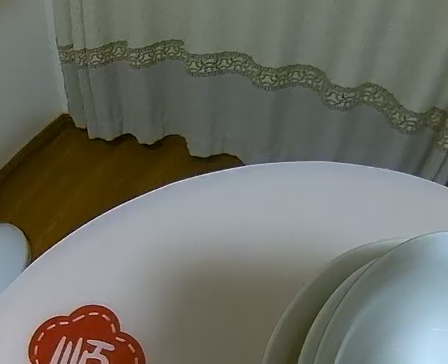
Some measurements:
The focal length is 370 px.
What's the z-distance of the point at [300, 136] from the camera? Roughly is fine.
It's roughly 45 in from the lens.
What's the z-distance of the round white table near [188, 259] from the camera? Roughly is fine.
It's roughly 10 in from the lens.
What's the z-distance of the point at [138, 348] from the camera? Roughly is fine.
It's roughly 8 in from the lens.
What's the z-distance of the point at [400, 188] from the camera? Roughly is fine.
It's roughly 13 in from the lens.
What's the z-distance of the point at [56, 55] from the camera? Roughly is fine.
It's roughly 52 in from the lens.
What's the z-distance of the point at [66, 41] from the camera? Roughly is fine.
It's roughly 47 in from the lens.
